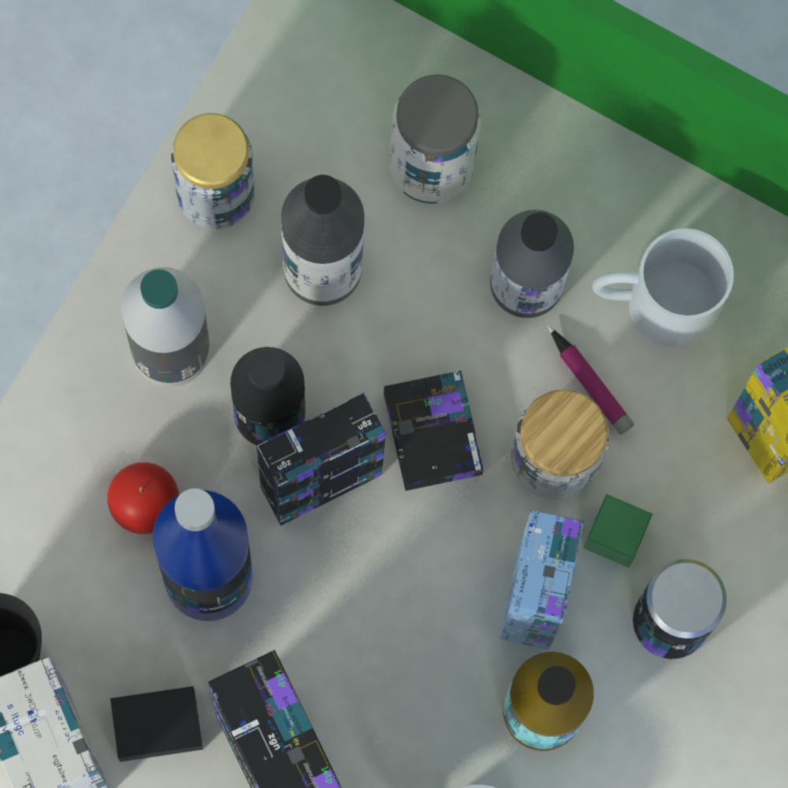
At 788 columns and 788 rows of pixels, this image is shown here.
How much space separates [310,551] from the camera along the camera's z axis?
2.597 meters

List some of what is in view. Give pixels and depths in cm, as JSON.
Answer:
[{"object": "mug", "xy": [674, 287], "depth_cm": 265.6}, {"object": "bottle", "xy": [203, 554], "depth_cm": 236.7}]

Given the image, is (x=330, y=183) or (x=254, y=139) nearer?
(x=330, y=183)

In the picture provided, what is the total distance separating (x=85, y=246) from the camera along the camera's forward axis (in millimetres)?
3584

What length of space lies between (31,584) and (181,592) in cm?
18.0

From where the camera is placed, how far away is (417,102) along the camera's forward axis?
254.3cm

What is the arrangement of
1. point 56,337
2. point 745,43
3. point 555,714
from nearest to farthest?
point 555,714 < point 56,337 < point 745,43

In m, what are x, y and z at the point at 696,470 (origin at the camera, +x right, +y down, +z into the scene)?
(0.263, 0.066, 2.622)

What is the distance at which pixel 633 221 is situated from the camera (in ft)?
8.773

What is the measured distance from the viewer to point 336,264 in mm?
2528

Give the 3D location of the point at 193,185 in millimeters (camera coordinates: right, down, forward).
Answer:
(-170, -177, 2556)

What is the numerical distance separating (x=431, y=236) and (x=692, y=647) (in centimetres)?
43.6

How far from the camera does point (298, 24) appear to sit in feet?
8.891

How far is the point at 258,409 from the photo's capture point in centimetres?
250.3

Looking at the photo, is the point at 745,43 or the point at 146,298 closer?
the point at 146,298

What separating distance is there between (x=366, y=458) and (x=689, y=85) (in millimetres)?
413

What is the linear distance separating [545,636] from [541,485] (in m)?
0.133

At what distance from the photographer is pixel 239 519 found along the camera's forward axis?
2403 mm
